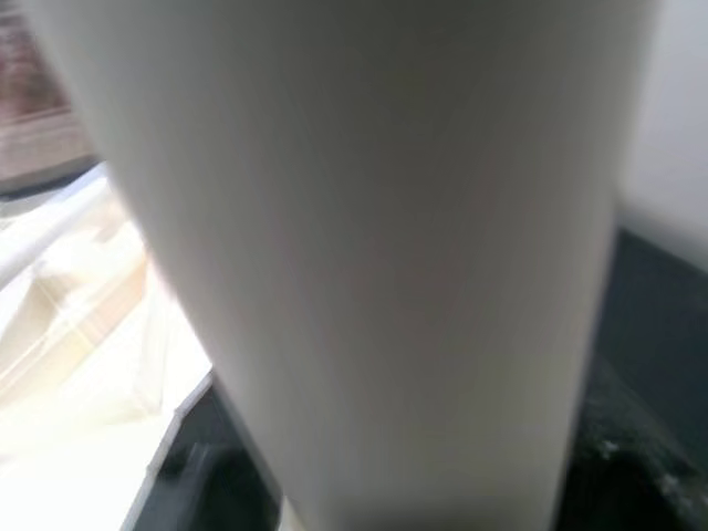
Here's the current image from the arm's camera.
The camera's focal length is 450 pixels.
The real-world distance between the spot at (508, 220) and the spot at (39, 326) is approximately 34.8 centimeters.
The real-world distance between the spot at (227, 136) and the spot at (79, 426) is approximately 25.1 centimeters.
The real-world distance between the spot at (138, 122) and the spot at (99, 281) is approximately 32.9 centimeters.
The z-distance from the camera to the spot at (227, 136) is 4.6 centimeters.
